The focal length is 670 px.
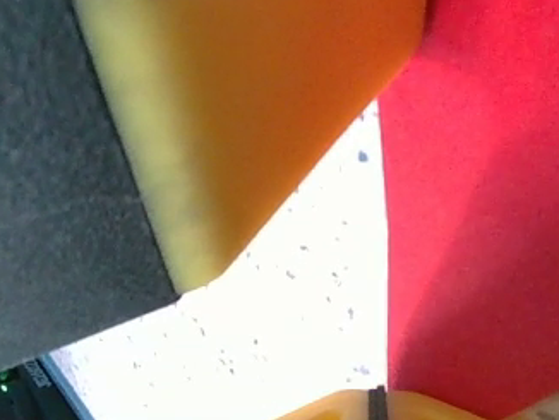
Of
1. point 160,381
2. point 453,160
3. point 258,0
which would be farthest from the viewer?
point 160,381

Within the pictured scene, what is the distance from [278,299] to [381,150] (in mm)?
50

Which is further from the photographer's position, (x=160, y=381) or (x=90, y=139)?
(x=160, y=381)

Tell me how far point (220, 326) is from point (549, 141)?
0.350 ft

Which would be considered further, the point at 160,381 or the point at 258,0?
the point at 160,381

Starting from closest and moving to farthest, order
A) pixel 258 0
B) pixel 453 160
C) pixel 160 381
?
pixel 258 0 < pixel 453 160 < pixel 160 381

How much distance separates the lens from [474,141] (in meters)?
0.070

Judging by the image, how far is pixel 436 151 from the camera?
0.249 ft

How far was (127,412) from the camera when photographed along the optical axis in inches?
10.05

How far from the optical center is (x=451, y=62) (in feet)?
0.226

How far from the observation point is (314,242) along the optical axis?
11.0 cm

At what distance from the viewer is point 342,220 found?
0.334 ft

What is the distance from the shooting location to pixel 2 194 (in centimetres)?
5.2

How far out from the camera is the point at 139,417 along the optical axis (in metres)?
0.243

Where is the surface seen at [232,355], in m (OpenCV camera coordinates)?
(-0.010, 0.033, 0.155)

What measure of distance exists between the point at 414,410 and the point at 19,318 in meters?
0.046

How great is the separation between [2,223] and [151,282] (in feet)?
0.047

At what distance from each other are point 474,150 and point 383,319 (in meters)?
0.039

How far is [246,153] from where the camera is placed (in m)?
0.057

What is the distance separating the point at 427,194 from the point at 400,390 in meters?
0.032

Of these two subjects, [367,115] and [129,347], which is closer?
[367,115]

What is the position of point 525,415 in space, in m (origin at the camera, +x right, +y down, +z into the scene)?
(0.031, 0.026, 0.081)

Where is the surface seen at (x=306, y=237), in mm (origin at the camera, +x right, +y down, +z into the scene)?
(5, 4, 112)
